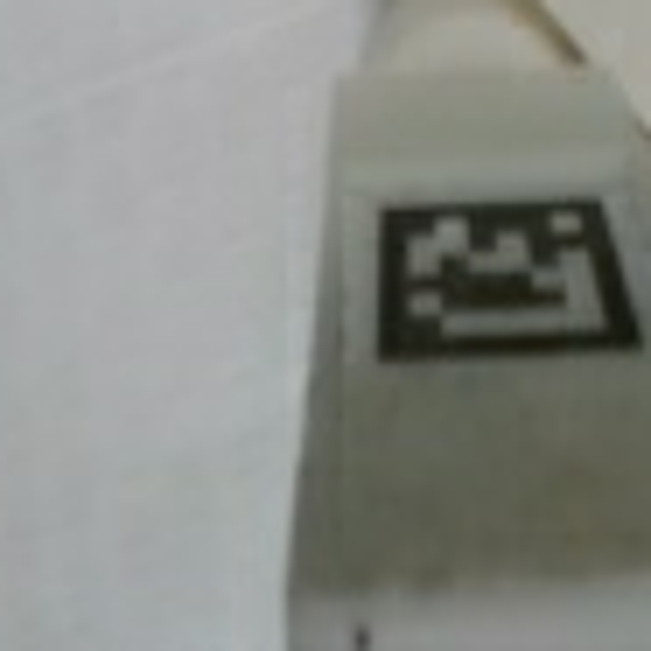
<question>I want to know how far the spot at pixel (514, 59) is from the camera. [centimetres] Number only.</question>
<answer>13.2</answer>
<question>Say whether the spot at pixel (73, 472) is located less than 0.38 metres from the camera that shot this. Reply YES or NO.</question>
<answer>YES</answer>
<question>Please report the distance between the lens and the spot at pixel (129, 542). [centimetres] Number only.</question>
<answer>18.1</answer>
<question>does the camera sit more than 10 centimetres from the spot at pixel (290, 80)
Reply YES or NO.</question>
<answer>YES</answer>
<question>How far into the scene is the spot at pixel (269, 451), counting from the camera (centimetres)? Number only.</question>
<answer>17.4</answer>
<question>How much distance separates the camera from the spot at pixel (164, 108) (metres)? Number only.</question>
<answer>0.166</answer>
